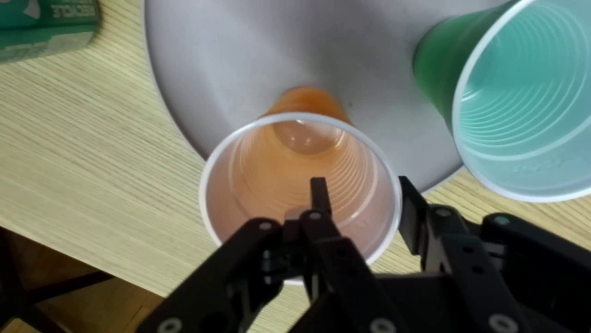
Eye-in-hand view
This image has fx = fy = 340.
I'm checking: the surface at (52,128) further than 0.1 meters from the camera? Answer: Yes.
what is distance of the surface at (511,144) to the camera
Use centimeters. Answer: Around 18.5 centimeters.
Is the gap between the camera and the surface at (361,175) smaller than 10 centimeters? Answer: No.
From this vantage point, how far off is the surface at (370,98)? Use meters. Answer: Around 0.254 meters.
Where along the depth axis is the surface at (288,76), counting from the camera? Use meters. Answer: Around 0.250 meters.
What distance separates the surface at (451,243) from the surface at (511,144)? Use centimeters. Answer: Around 11.3 centimeters.
